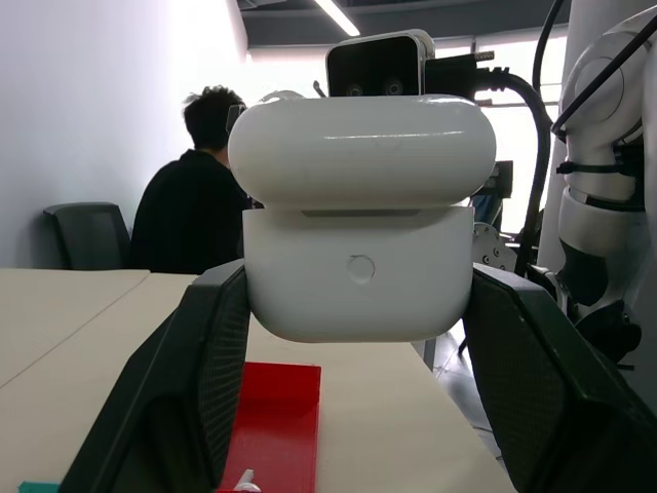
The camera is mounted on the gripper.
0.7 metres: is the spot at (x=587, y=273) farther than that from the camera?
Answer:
no
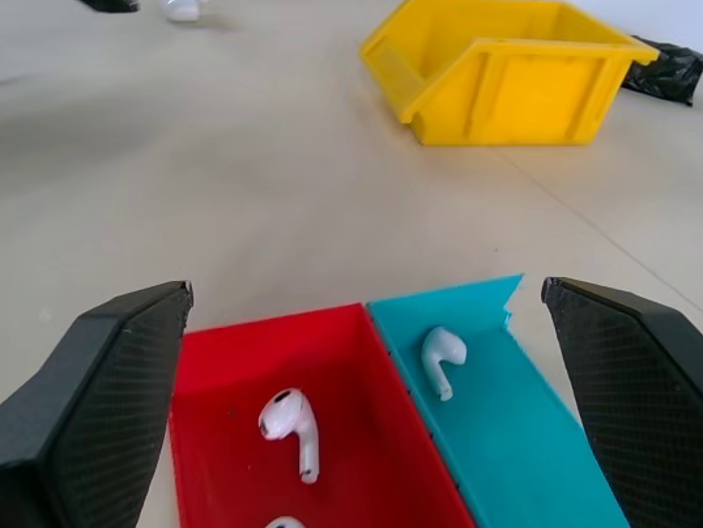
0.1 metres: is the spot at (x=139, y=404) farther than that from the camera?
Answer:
no
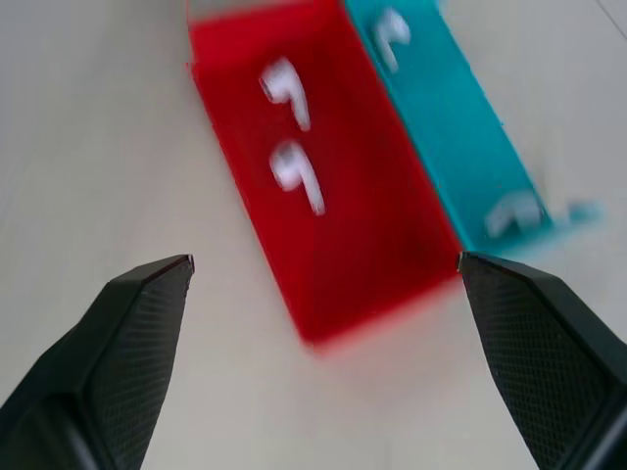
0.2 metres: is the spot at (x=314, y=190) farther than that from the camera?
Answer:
yes
